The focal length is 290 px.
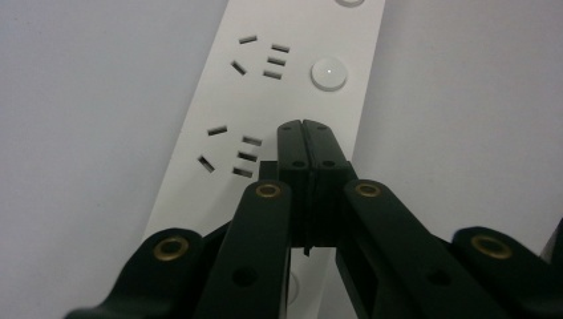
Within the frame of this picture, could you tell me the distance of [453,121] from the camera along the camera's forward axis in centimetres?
14.8

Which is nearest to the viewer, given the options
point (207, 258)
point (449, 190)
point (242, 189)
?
point (207, 258)

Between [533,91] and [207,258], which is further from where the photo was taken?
[533,91]

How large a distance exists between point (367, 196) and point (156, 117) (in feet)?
0.389

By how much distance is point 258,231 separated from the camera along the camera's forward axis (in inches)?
2.40

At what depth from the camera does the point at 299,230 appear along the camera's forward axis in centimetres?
8.4

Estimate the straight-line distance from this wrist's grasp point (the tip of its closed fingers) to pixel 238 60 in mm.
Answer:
53

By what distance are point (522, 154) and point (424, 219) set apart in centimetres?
6.3

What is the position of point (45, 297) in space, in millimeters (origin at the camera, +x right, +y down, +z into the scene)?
(-105, 61, 128)

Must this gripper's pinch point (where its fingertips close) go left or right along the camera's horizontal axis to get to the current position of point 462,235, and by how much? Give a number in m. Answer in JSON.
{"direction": "right", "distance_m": 0.030}

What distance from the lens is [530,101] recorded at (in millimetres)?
151

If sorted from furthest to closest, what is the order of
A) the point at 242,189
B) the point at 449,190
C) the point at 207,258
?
the point at 449,190 → the point at 242,189 → the point at 207,258

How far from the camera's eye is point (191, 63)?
15.6 centimetres

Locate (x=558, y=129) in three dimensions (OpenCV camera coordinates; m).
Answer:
(0.142, -0.016, 0.147)

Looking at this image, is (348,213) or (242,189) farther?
(242,189)

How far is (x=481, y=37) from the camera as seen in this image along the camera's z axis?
0.160 meters

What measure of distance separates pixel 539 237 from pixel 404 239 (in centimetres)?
12.4

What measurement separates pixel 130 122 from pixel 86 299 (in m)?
0.084

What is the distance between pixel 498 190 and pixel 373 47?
3.67 inches

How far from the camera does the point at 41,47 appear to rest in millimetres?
158

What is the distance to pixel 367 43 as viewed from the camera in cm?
12.5

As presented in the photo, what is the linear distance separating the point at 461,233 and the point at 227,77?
98 millimetres

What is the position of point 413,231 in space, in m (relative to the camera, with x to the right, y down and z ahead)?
(0.028, 0.015, 0.061)

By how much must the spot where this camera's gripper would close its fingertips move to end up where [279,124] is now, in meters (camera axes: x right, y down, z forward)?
(-0.011, -0.016, 0.004)

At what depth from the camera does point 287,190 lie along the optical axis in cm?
7.5

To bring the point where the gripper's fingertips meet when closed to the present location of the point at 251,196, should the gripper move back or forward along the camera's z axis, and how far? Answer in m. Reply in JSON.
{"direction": "back", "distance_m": 0.039}
